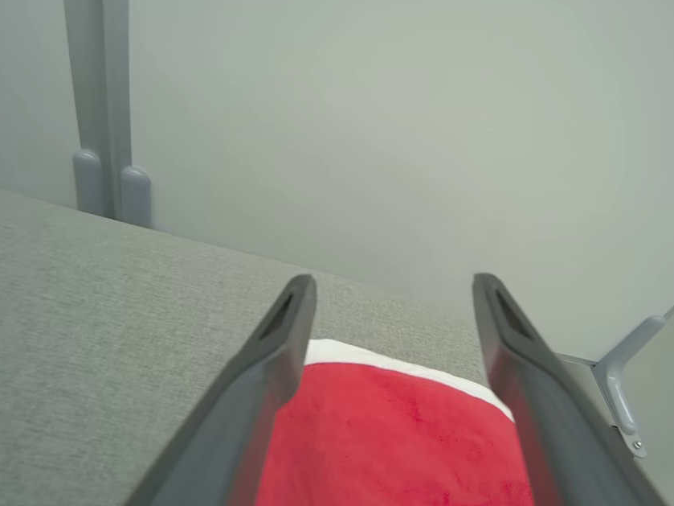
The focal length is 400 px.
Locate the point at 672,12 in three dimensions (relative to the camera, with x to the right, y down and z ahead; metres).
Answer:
(0.385, -0.278, 0.406)

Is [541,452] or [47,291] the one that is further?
[47,291]

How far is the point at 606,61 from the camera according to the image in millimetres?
446

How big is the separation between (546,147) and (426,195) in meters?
0.176

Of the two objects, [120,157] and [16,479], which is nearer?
[16,479]

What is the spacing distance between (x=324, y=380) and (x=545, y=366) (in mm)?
140

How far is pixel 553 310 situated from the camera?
2.305 feet

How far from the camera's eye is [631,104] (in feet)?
1.548

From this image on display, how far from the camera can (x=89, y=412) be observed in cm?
20.7

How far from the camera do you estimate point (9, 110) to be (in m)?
0.568

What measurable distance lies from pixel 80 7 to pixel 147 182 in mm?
223

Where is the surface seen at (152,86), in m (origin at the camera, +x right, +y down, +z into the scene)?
(-0.231, -0.210, 0.521)

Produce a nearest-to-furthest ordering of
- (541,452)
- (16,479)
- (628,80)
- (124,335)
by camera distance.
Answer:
(541,452) < (16,479) < (124,335) < (628,80)

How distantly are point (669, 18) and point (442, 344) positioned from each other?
1.526ft

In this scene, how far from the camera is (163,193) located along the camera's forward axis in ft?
2.022

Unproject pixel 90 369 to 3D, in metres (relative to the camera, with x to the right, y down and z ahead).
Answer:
(-0.131, 0.063, 0.224)

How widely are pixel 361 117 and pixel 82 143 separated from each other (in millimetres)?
395

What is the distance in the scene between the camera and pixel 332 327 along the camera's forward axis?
30.2cm

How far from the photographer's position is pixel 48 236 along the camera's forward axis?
297 mm

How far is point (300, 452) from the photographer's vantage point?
0.170 m

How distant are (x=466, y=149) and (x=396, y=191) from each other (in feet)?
0.373

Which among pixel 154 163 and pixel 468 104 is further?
pixel 154 163

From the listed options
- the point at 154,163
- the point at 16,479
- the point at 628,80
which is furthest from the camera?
the point at 154,163
